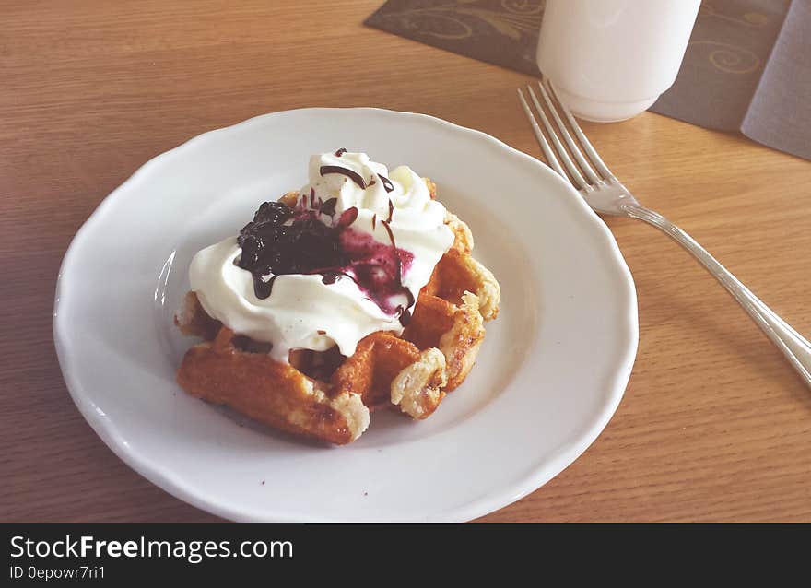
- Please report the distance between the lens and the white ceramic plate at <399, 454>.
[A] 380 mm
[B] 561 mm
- [A] 380 mm
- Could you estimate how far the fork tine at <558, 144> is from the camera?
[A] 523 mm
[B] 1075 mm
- [A] 523 mm
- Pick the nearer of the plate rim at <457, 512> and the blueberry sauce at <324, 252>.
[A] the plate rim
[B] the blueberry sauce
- [A] the plate rim
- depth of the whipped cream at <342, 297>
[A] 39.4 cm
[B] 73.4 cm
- [A] 39.4 cm
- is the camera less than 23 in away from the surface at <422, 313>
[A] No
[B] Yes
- [B] Yes
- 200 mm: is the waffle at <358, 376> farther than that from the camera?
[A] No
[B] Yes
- [B] Yes
